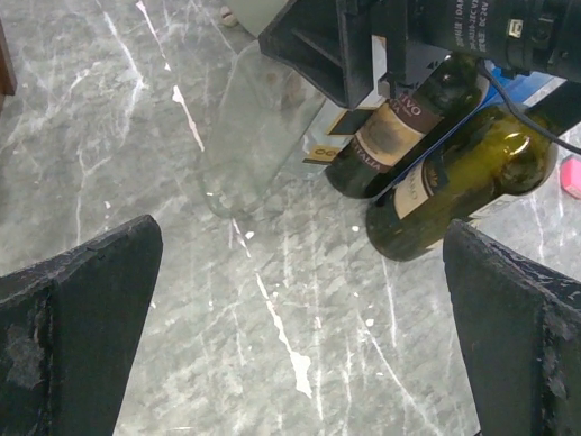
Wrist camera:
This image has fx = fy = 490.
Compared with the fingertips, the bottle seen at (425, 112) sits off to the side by 8.7cm to the right.
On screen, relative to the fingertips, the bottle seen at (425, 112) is higher.
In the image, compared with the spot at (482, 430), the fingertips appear higher.
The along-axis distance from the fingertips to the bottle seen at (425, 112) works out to 19.6cm.
